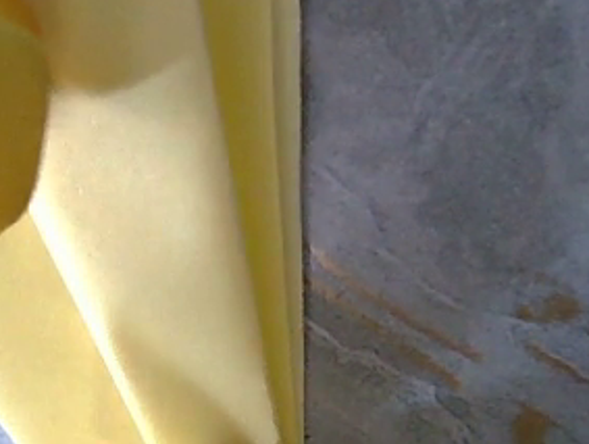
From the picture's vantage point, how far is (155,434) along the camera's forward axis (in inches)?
3.75

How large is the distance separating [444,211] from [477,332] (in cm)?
1.2

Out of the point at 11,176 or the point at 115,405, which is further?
the point at 115,405

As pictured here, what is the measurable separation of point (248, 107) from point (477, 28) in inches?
0.86

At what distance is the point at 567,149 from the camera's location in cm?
7.0

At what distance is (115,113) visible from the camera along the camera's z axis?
0.082 meters

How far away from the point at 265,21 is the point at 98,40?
0.71 inches

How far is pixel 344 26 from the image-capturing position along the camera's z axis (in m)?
0.075

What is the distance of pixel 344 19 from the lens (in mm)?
75

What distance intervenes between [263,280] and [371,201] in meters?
0.014

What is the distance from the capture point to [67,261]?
93 mm

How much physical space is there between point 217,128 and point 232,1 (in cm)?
1.2

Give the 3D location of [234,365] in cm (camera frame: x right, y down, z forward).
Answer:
(-0.7, 1.5, 8.7)

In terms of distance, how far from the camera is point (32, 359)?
0.334 ft

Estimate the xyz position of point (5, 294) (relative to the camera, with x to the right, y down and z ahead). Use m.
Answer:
(-0.037, 0.009, 0.101)

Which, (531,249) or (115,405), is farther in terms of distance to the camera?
(115,405)

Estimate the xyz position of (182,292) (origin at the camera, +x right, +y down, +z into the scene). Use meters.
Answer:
(-0.012, 0.007, 0.086)

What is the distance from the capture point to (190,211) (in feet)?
0.270

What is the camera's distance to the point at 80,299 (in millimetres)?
95

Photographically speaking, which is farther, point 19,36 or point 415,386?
point 415,386
